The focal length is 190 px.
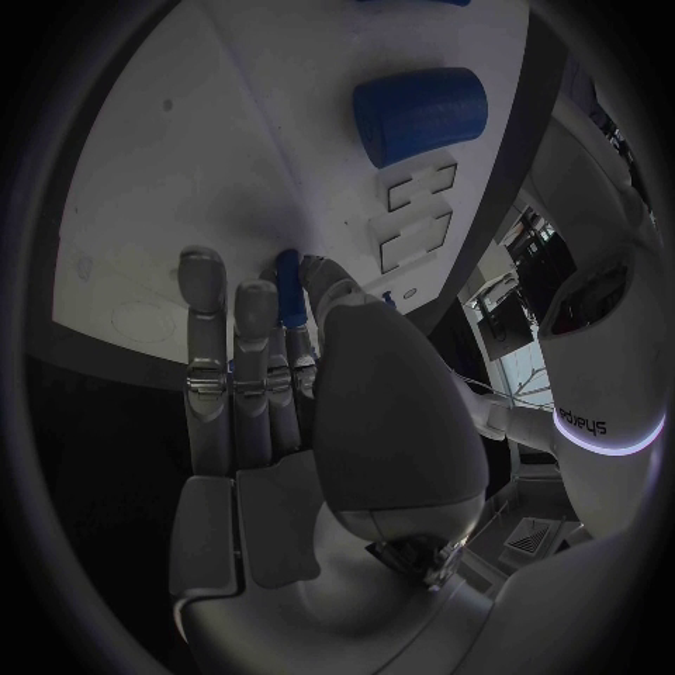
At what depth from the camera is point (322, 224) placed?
0.121 m

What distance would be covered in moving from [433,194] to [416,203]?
1.5cm

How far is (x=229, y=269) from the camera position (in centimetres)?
10.7

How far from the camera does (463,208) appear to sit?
0.151 m

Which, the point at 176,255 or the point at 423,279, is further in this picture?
the point at 423,279

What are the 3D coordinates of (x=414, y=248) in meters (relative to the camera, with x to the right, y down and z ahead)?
(0.071, -0.062, 0.149)

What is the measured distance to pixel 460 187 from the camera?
126 millimetres

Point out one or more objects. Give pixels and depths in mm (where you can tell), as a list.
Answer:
- small blue peg (290, 288): 108 mm
- board (155, 169)

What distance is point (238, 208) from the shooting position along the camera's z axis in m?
0.079

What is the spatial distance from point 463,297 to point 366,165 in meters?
1.540

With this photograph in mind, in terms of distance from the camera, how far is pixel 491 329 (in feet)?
3.892

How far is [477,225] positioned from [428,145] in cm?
19.6

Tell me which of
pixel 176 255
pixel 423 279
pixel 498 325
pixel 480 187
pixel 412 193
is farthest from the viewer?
pixel 498 325

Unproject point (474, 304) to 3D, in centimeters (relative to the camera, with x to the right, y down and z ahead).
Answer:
(116.5, -21.4, 129.2)

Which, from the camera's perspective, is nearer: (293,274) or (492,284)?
(293,274)

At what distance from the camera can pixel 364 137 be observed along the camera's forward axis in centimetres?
7.0

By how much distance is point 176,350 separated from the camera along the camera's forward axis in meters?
0.170

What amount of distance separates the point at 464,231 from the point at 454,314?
1.281m
